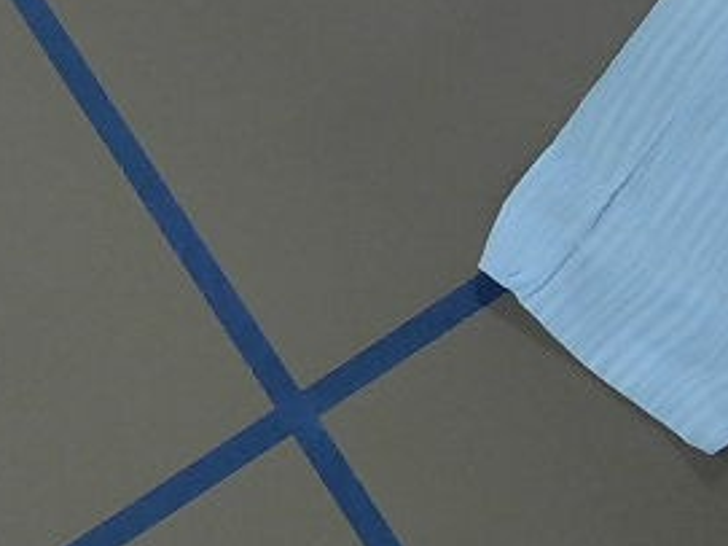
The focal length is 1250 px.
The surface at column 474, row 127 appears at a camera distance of 424 millimetres.
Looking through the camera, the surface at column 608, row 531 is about 400 millimetres away.
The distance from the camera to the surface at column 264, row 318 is 413 millimetres.
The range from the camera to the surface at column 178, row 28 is 432 millimetres.
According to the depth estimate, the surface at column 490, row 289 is 414 millimetres from the camera.
